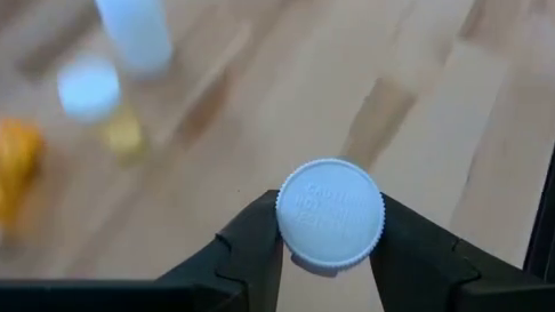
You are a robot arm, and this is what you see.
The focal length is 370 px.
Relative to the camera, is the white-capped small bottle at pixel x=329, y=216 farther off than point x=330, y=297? no
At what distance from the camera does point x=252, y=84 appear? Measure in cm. 24.3
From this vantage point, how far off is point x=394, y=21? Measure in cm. 27.6
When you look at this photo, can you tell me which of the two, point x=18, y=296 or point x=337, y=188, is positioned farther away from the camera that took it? point x=337, y=188
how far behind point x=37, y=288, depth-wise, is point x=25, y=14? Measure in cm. 20.8
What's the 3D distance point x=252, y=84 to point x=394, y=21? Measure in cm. 12.4
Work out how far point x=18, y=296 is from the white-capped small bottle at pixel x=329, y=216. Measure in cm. 6.3
